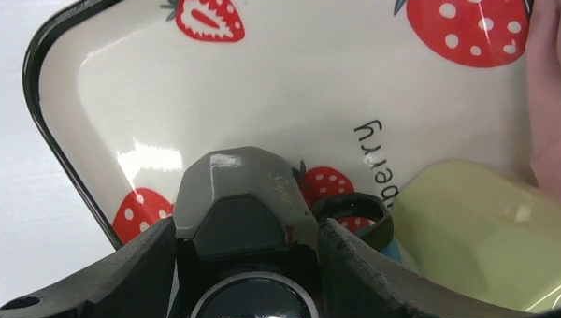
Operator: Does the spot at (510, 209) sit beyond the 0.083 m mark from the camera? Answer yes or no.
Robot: yes
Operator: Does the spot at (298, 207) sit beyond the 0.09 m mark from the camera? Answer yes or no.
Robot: yes
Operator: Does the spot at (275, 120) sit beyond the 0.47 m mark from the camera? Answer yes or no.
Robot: no
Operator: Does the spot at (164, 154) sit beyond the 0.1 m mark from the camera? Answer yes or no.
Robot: yes
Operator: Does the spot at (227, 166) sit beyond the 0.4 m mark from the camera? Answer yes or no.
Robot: no
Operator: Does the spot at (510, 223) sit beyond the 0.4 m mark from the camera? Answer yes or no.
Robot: no
